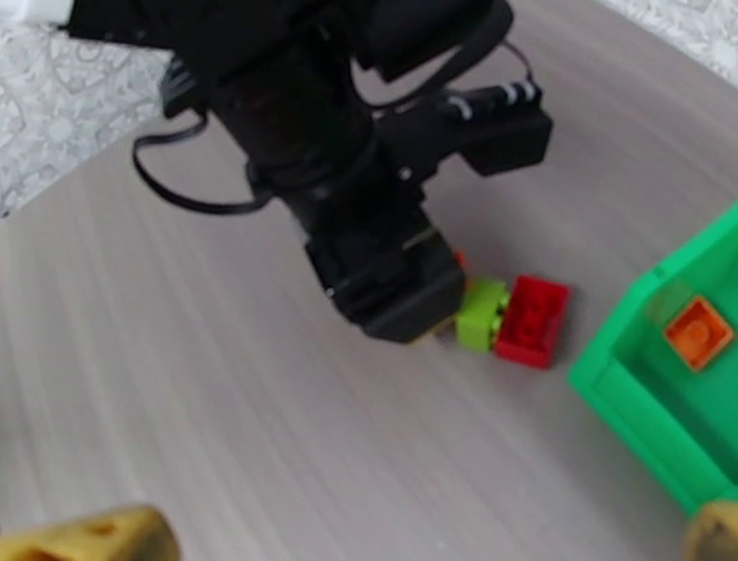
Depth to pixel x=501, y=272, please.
38.3 cm
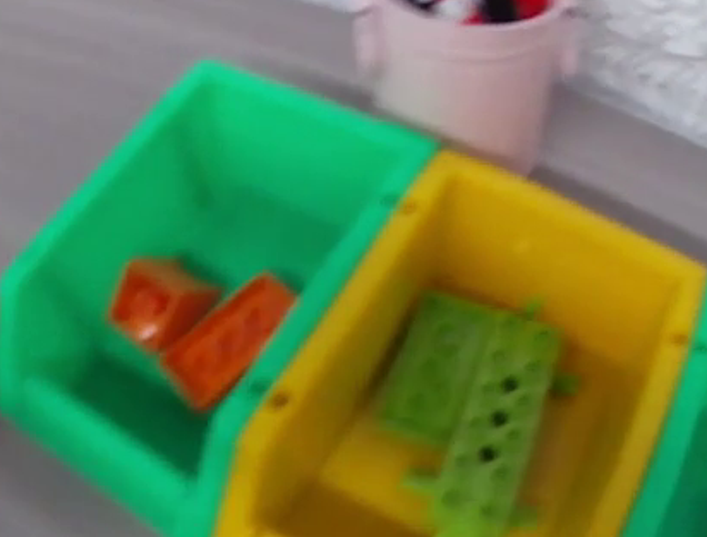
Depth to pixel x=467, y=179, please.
27.9 cm
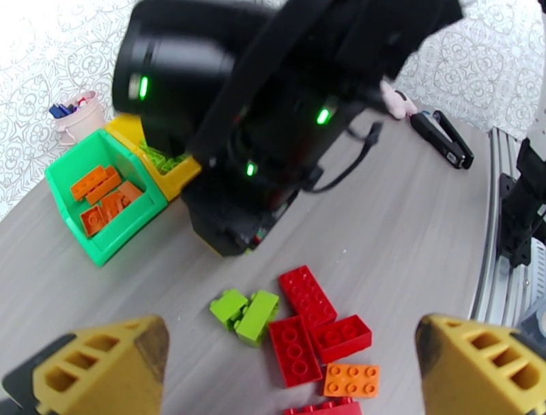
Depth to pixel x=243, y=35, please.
10.4 cm
